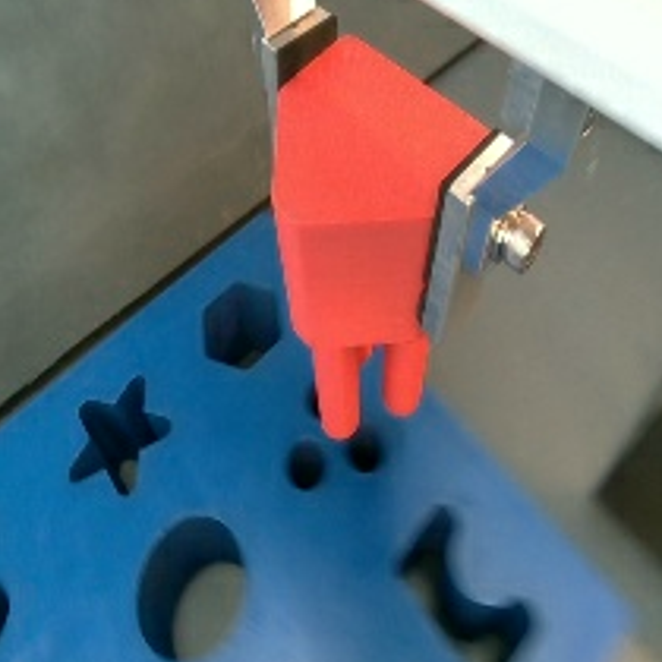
**Say whether the spot at (272,105) is located less than 80 mm from the camera that shot this.**
No

**From this vantage point, how far off is the spot at (197,345), in millimetres? Digits only.**
246

**Quick one: depth of the spot at (77,253), in millimetres? Digits only.**
294

